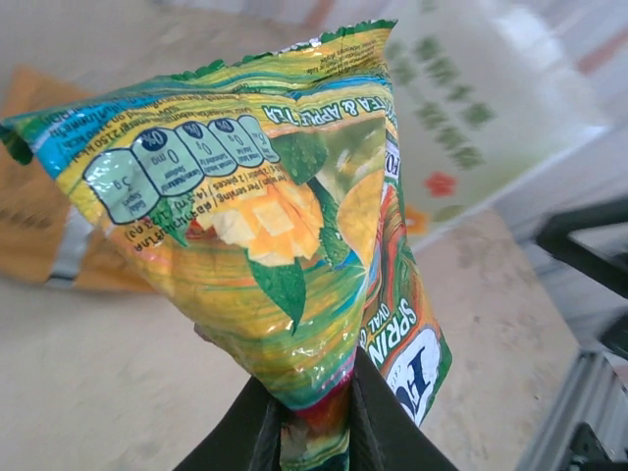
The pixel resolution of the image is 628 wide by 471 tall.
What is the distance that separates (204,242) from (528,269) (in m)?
0.77

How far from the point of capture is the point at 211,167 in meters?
0.07

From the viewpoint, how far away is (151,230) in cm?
6.4

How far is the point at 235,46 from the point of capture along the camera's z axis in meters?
0.51

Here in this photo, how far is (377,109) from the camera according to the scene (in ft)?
0.39

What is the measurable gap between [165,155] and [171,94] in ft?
0.07

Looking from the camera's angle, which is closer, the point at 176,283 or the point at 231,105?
the point at 176,283

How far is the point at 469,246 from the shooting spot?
62.3cm

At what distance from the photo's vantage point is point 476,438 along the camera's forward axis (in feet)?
1.47

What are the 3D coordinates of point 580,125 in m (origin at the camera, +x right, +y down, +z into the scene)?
(0.200, -0.080, 0.279)

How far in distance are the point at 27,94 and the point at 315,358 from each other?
0.35 meters

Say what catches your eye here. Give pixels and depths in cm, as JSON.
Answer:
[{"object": "glossy green-and-yellow packet", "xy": [266, 226], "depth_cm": 7.1}]

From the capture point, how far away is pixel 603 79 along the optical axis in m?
0.63

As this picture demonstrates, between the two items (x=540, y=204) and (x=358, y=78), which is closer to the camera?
(x=358, y=78)

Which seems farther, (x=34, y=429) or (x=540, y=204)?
(x=540, y=204)

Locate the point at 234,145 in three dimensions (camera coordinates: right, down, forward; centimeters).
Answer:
(-1.5, -1.8, 7.7)

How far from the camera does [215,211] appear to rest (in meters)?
0.07

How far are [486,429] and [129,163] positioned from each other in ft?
1.74
